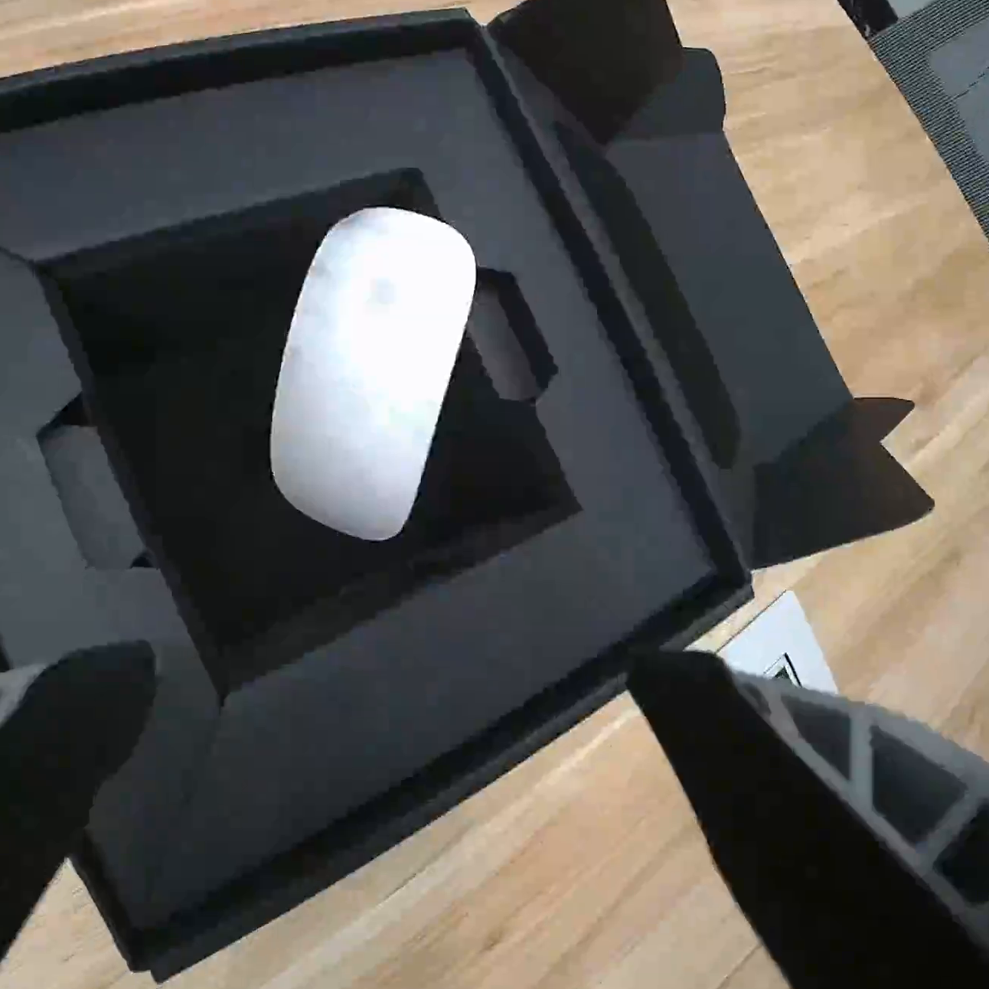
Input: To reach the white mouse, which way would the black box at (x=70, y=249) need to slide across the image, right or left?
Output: right
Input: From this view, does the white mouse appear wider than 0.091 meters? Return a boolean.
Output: False
